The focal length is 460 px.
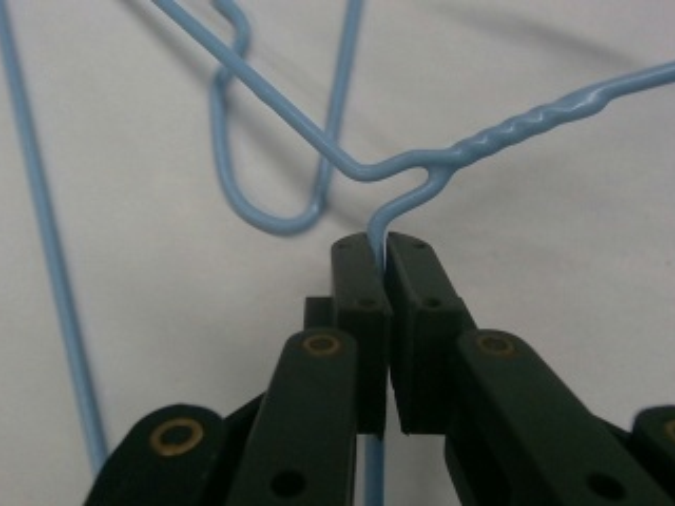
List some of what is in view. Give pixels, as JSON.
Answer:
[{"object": "blue wire hanger", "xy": [477, 144]}]

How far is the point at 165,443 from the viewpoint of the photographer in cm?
5.5

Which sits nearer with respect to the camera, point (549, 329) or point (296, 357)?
point (296, 357)

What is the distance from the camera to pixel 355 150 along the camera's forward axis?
14.0 cm

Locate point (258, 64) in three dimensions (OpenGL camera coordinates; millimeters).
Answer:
(-26, 62, -150)

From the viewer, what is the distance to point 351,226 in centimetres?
13.5

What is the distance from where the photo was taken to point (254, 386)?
13.0 centimetres

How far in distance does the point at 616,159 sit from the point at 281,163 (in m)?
0.097

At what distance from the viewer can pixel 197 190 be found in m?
0.144

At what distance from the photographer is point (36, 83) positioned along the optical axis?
0.161 metres

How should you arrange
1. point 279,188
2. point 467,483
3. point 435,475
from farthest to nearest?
point 279,188
point 435,475
point 467,483

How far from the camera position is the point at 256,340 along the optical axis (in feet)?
0.435

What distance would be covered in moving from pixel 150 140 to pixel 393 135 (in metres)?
0.079

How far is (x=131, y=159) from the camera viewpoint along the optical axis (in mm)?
150

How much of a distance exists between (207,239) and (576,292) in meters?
0.107

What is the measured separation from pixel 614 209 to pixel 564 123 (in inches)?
1.13

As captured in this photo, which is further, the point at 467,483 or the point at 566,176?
the point at 566,176

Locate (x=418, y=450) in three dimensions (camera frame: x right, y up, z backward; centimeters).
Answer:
(2.1, -5.2, -12.1)
